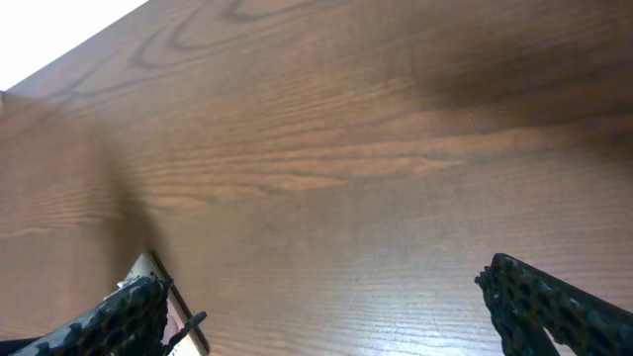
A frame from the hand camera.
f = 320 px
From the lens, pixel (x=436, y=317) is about 25.2cm away.
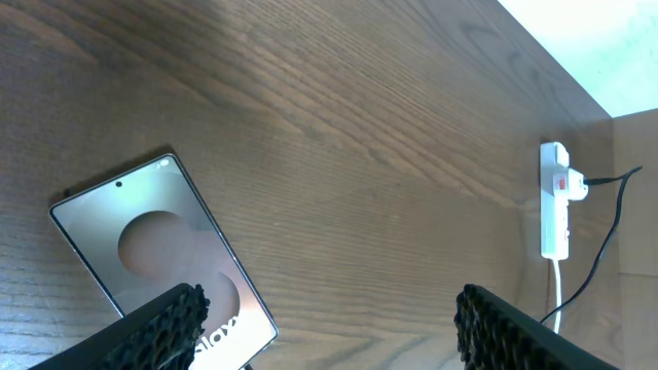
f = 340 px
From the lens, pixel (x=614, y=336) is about 76.0cm away.
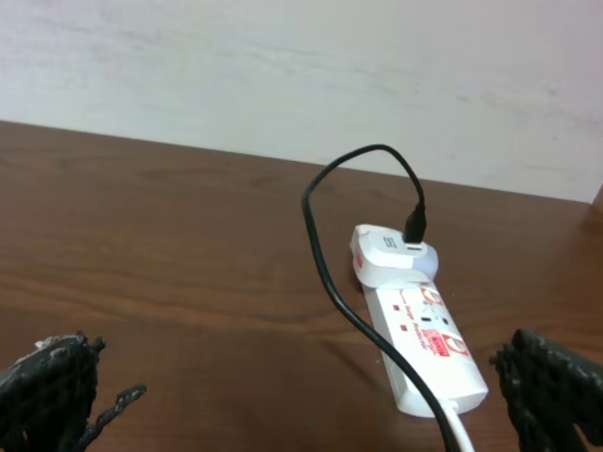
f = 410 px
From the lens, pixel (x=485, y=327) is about 37.5cm away.
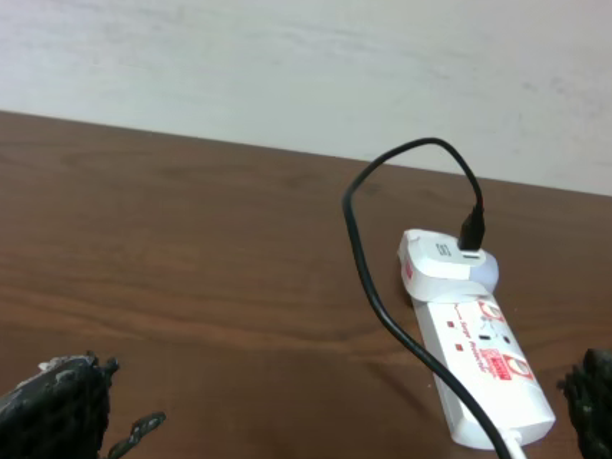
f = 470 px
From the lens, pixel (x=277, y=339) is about 32.7cm away.
